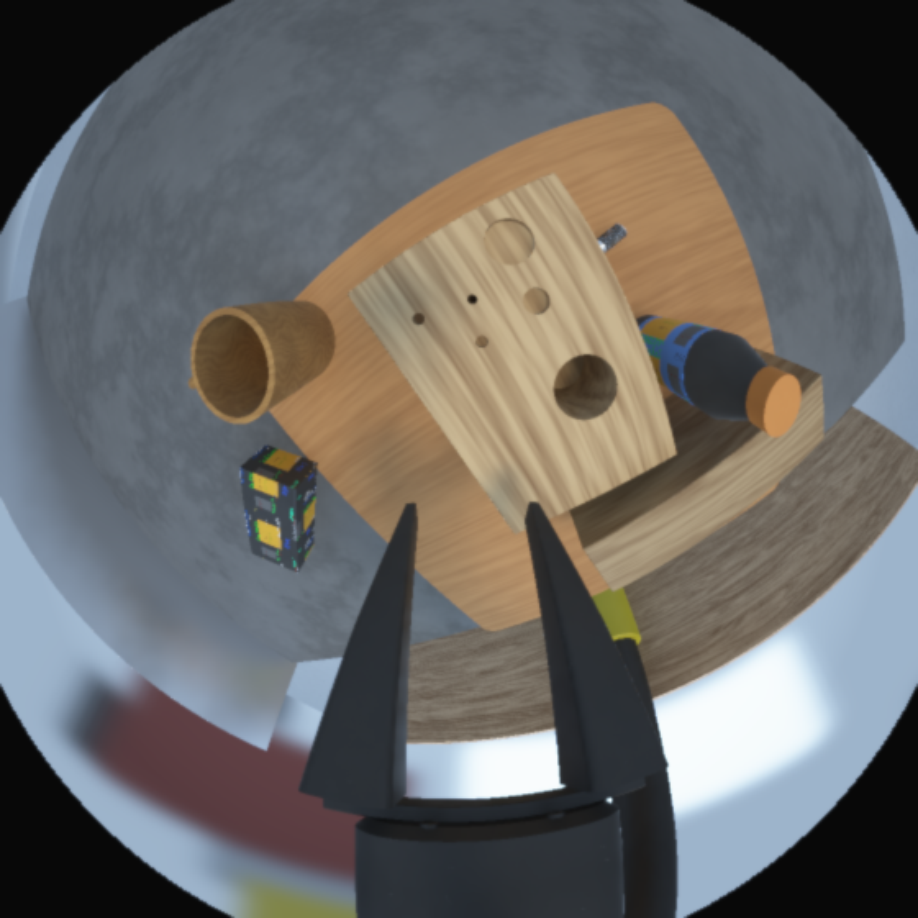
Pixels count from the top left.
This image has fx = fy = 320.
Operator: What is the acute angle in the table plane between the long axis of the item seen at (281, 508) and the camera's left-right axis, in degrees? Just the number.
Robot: 72
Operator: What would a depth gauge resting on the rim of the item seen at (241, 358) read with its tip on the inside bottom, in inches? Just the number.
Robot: 3
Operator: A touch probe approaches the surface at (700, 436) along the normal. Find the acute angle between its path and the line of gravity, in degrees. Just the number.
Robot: 90
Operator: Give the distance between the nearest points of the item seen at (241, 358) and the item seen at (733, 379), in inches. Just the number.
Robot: 9
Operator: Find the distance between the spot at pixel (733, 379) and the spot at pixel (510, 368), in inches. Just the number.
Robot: 4
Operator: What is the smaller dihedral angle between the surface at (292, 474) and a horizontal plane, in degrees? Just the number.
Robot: 90
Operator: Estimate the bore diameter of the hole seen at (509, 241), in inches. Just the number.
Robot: 1
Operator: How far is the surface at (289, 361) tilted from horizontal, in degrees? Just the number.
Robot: 89
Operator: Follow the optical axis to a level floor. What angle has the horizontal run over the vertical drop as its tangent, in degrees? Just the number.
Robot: 29
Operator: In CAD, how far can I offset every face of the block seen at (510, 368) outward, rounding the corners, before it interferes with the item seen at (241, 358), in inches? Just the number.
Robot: 2
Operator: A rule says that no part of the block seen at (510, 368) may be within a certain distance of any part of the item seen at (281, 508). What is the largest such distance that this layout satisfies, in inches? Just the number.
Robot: 6
